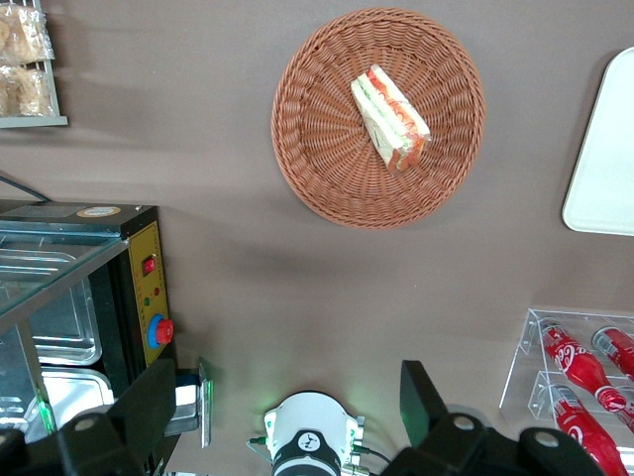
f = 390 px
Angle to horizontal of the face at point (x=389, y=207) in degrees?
56 degrees
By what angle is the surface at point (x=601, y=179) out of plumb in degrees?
90 degrees
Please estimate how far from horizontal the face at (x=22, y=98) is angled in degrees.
15 degrees
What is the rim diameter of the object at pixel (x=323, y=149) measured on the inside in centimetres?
27.4 centimetres
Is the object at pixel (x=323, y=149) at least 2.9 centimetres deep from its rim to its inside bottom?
Yes
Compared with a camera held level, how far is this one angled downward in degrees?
70 degrees
